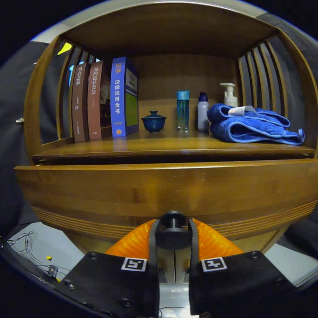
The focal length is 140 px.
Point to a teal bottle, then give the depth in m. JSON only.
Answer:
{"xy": [182, 110], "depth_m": 0.400}

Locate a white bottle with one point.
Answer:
[203,112]

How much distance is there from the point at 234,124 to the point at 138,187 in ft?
0.583

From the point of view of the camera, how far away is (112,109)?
0.353 metres

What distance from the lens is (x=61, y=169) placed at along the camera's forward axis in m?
0.144

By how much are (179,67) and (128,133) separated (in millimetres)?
353

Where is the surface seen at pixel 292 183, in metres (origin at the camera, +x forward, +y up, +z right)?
(0.123, -0.034, 0.168)

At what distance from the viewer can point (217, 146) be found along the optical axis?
0.605 ft

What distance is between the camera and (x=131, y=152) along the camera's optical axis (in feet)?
0.580

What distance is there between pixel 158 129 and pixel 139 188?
12.11 inches

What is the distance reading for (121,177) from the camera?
0.137 m

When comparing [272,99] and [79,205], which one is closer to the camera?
[79,205]

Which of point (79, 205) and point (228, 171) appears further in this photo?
point (79, 205)

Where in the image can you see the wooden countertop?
(164, 145)

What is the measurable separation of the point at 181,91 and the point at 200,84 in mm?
147

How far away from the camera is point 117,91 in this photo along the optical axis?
1.098ft

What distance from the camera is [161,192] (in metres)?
0.138

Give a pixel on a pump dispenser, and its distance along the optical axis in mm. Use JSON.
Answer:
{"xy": [229, 94], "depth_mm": 370}

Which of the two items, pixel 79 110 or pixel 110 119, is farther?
pixel 110 119

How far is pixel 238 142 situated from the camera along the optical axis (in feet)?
0.672

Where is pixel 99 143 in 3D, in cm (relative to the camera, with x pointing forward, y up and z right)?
(27.4, 3.7, -11.9)

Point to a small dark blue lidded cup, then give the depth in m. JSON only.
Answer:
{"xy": [154, 121], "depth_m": 0.397}

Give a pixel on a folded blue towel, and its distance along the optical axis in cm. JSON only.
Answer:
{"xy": [254, 126], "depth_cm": 19.6}
